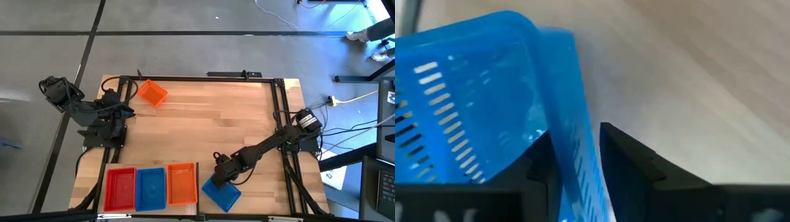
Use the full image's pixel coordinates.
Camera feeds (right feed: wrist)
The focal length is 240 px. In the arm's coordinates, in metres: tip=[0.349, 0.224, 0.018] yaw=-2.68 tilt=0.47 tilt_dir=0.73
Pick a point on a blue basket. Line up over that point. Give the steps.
Blue basket: at (453, 98)
Where the gripper would land: (597, 108)
Gap right in the image ≈ -0.087 m
Gap up in the image ≈ -0.006 m (measured parallel to the ground, though from here the point appears above the landing spot)
Image right, in the arm's axes = (cos(yaw), sin(yaw)) = (cos(-2.68), sin(-2.68)) = (-0.895, -0.445)
Image up, in the arm's axes = (-sin(yaw), cos(yaw)) = (0.445, -0.895)
Move = gap right × image right + gap up × image up = -0.087 × (-0.895, -0.445) + (-0.006) × (0.445, -0.895) = (0.075, 0.044) m
New position = tip + move = (0.349, 0.224) + (0.075, 0.044) = (0.424, 0.268) m
Distance to move = √(0.075² + 0.044²) = 0.087 m
Already lined up (within 0.02 m)? 0.087 ≥ 0.02, so no
